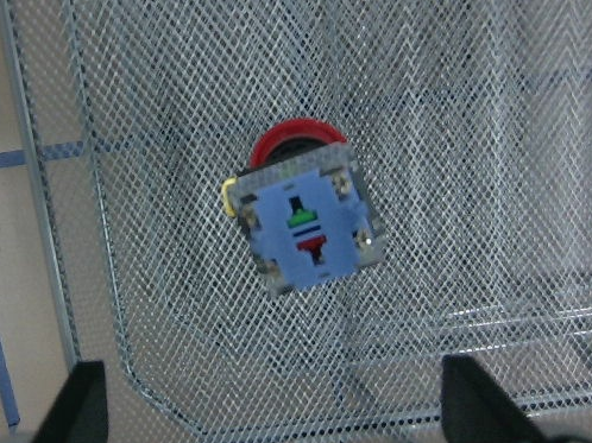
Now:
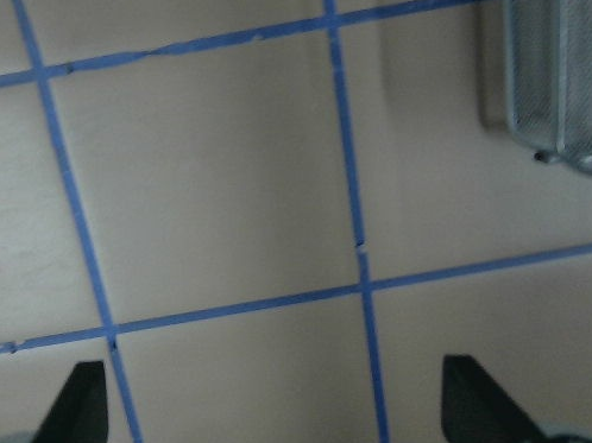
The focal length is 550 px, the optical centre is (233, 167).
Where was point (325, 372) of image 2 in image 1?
out of view
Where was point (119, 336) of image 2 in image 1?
out of view
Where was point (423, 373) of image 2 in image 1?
out of view
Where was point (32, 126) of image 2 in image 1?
out of view
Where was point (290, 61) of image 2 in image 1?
out of view
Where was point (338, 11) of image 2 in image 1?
out of view
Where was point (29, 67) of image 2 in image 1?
out of view
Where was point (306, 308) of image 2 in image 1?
out of view
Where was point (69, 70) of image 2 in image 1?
out of view
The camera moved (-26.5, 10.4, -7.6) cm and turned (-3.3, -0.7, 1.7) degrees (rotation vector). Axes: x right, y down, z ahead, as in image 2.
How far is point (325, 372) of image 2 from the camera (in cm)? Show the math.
Match in image 1: out of view, so can't triangulate
Depth by eye ≈ 53.0 cm
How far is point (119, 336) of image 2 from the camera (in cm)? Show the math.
Match in image 1: out of view, so can't triangulate
Depth by eye ≈ 51.3 cm
